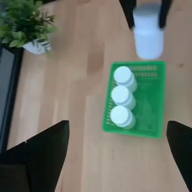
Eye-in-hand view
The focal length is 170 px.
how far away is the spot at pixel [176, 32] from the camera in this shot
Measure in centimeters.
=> 41.2 cm
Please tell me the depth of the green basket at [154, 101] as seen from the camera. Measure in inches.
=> 15.0 in
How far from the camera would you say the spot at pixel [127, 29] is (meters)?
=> 0.468 m
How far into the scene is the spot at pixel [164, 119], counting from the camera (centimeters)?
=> 36.3 cm
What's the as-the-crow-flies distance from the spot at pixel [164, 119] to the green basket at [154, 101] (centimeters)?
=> 4.4 cm
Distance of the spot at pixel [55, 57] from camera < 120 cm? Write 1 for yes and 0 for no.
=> 1
